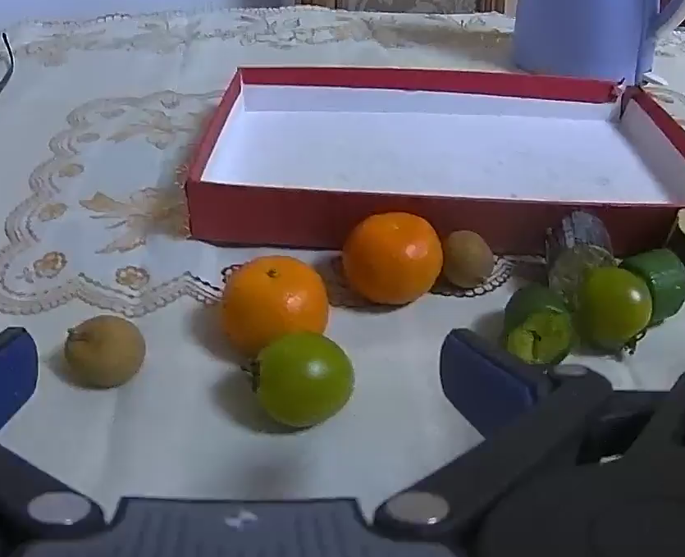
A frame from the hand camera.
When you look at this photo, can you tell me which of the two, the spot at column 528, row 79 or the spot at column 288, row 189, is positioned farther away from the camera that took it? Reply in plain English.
It would be the spot at column 528, row 79.
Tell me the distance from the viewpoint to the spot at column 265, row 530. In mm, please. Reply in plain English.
About 62 mm from the camera.
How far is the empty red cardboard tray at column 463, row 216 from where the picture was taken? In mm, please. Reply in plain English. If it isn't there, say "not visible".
Roughly 286 mm from the viewpoint.
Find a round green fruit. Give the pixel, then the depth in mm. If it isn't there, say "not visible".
column 304, row 380, 202 mm
